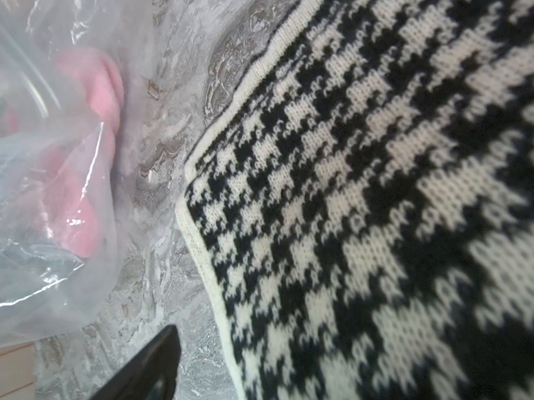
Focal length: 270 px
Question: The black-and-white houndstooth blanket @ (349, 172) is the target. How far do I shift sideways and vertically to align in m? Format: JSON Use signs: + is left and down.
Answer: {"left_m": -0.024, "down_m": -0.035}

